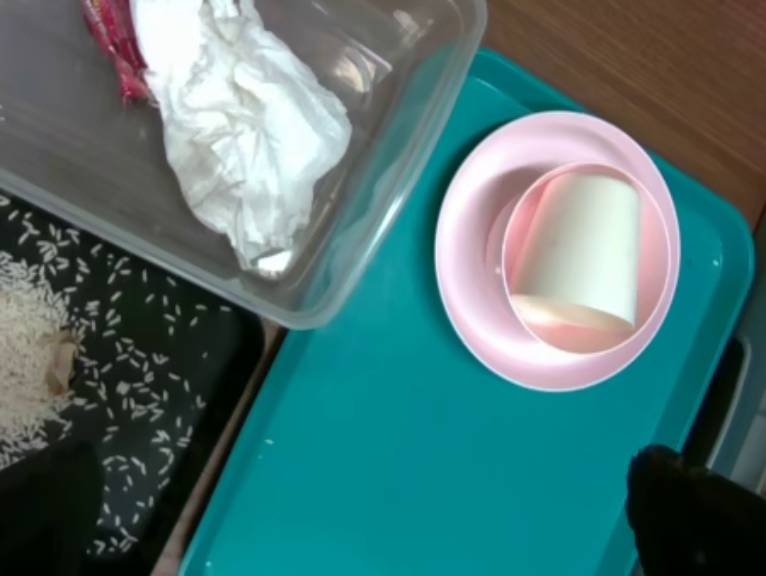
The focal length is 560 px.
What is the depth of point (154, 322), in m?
0.33
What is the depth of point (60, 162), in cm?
30.8
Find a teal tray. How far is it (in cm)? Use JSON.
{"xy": [412, 467], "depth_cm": 37.1}
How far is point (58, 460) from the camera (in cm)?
8.3
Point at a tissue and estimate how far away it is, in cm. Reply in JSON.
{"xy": [257, 125], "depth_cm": 30.1}
